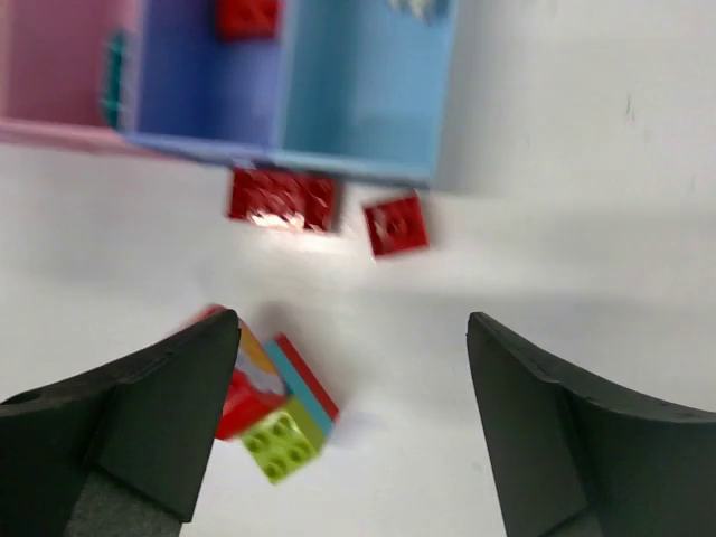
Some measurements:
Determine whether the red brick located at (248, 17) is within 0.088 meters of the end-effector fingertips. (Y/N)
=> N.
How far is the light blue bin located at (365, 90) beyond where the jaws currently end, along the gripper axis?
=> Roughly 0.167 meters.
How far are the tips of the gripper jaws from the periwinkle bin located at (189, 79)?
=> 0.184 meters away.
